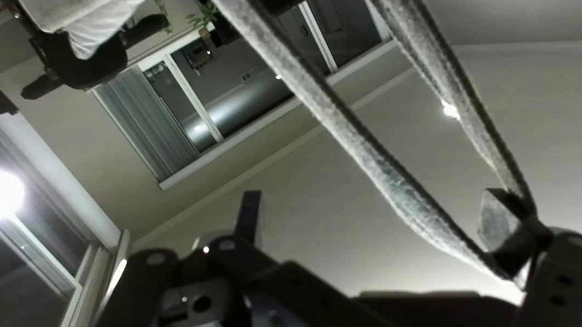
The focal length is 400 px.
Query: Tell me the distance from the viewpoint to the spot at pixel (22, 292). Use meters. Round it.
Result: 3.2
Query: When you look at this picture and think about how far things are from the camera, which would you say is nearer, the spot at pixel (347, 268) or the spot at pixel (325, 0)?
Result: spot at pixel (347, 268)
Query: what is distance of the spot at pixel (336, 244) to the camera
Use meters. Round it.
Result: 2.5
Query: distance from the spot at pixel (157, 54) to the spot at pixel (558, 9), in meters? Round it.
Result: 3.4
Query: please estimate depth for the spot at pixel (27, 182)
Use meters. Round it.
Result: 3.2
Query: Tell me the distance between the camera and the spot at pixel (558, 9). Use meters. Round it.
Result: 2.9
